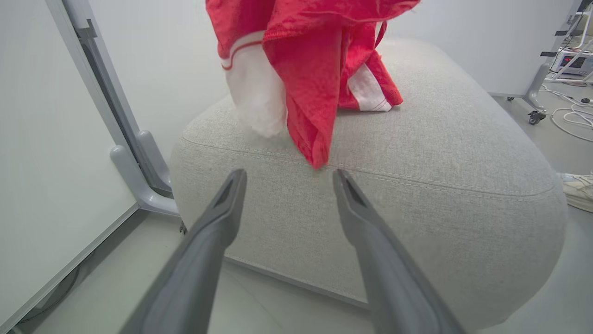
Which one is farther, camera-wise: the spot at (176, 166) or the seat at (417, 153)?
Answer:
the spot at (176, 166)
How far is the clothing at (314, 70) from the seat at (417, 153) (inches)? No need to be exact.
Answer:
6 inches
depth from camera for the clothing at (314, 70)
Measure in inches. No need to be exact.
Answer:
8 inches
